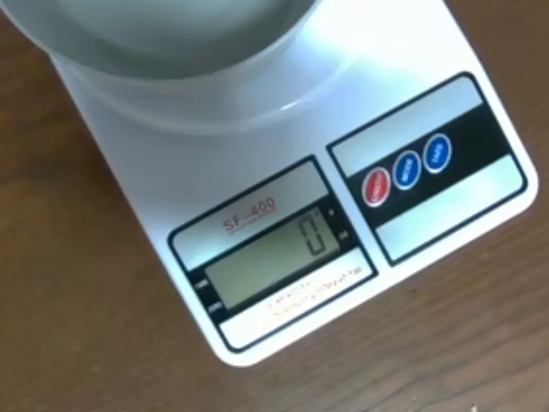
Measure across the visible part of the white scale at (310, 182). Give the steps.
Physical size ≈ 14.9 cm
Opposite edges: (140, 222), (466, 45)
Size in the image = √((466 − 140)² + (222 − 45)²) = 371 px
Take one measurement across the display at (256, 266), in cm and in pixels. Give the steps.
Physical size ≈ 5.1 cm
Opposite edges: (216, 288), (330, 227)
Size in the image = √((330 − 216)² + (288 − 227)²) = 129 px
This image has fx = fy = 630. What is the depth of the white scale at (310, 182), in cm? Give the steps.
Distance from the camera = focal length × physical size / size in the image = 630 × 14.9 / 371 = 25.3 cm
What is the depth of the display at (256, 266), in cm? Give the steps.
Distance from the camera = focal length × physical size / size in the image = 630 × 5.1 / 129 = 24.9 cm
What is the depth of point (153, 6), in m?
0.229
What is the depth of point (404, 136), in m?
0.253
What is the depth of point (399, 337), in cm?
26.7
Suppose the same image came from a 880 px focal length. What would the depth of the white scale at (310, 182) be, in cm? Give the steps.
Distance from the camera = focal length × physical size / size in the image = 880 × 14.9 / 371 = 35.3 cm
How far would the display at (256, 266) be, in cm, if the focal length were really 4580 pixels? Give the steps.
Distance from the camera = focal length × physical size / size in the image = 4580 × 5.1 / 129 = 181.1 cm
